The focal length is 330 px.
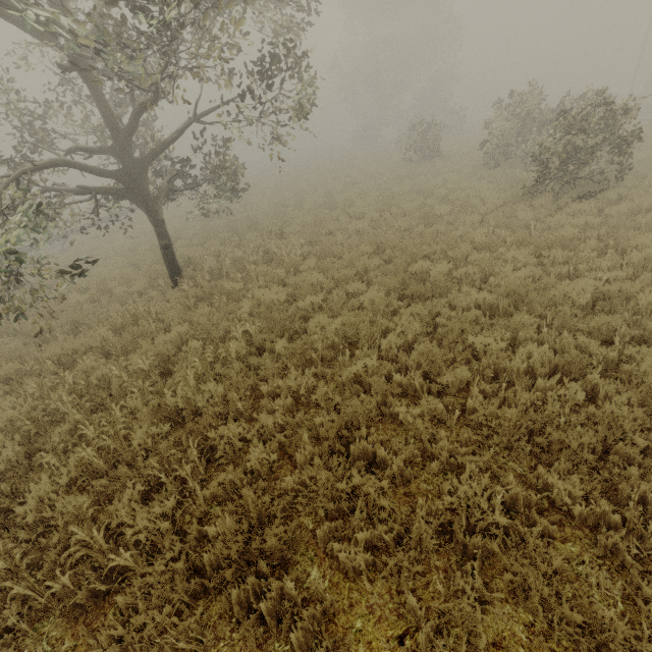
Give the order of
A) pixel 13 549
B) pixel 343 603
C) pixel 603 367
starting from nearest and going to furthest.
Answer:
1. pixel 343 603
2. pixel 13 549
3. pixel 603 367

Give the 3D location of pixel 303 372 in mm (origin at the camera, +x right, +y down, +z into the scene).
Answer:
(-431, 871, 6125)

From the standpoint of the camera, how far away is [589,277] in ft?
20.3

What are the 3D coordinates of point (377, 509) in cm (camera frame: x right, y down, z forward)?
(54, 194, 344)

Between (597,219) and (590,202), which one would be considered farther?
(590,202)

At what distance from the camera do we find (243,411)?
5.23 m

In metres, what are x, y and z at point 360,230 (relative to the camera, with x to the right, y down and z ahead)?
(1.24, -3.46, 11.83)

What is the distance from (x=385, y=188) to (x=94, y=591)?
1794cm

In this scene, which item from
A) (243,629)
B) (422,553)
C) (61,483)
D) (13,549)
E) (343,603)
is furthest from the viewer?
(61,483)

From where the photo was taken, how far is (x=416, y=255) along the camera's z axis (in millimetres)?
8633

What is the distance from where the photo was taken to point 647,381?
154 inches

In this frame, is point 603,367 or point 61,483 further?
point 603,367

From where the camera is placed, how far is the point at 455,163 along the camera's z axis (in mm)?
19203

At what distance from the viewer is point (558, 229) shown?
322 inches

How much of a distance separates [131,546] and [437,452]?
355 centimetres

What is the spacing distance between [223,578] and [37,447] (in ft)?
14.1

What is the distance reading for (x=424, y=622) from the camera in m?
2.69

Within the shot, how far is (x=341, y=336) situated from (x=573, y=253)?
18.7 ft

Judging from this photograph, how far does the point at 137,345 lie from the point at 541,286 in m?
8.74

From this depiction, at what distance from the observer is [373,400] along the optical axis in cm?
491

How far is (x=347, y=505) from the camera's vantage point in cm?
369

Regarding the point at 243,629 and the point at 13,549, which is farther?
the point at 13,549

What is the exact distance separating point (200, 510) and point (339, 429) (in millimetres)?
2012
